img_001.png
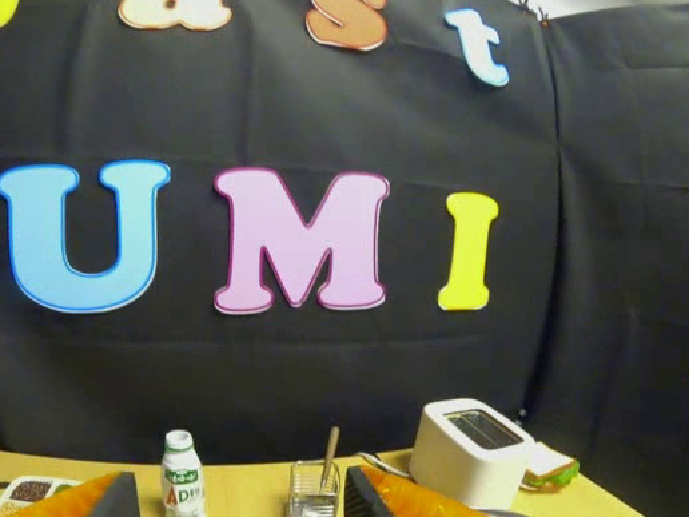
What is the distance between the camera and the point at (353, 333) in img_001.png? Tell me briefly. 888 mm, roughly.
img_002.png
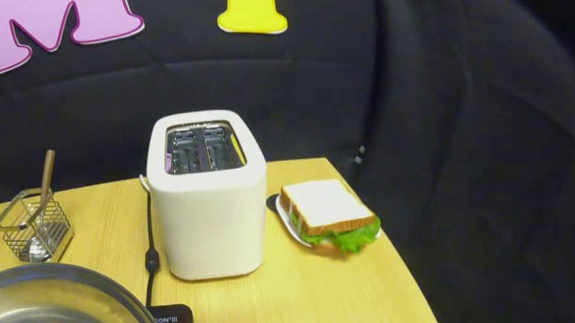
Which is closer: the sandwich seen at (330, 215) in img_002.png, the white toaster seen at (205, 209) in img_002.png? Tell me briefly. The white toaster is closest.
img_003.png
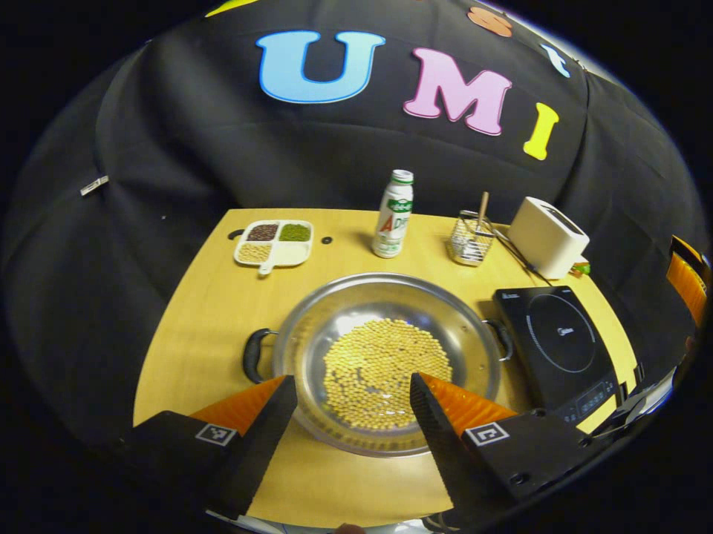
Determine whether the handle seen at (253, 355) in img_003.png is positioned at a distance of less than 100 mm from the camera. No
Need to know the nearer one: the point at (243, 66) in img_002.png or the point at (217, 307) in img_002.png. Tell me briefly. The point at (217, 307) in img_002.png is closer.
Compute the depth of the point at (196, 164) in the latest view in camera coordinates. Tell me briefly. It's roughly 490 mm from the lens.
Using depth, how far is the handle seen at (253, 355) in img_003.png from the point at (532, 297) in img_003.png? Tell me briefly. My estimate is 480 mm.
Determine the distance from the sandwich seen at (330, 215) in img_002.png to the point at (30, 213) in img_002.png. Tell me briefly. About 461 mm, straight-line.
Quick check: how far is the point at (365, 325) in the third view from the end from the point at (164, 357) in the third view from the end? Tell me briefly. Looks like 418 mm.
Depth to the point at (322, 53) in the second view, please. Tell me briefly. The camera is 744 mm from the point at (322, 53) in the second view.
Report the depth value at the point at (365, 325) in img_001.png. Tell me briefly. Roughly 897 mm from the viewpoint.
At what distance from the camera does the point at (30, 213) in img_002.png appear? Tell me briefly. Around 350 mm.
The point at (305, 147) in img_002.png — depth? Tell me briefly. 851 mm, roughly.
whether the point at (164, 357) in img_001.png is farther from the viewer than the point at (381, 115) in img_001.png No
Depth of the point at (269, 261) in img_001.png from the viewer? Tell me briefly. Approximately 807 mm.
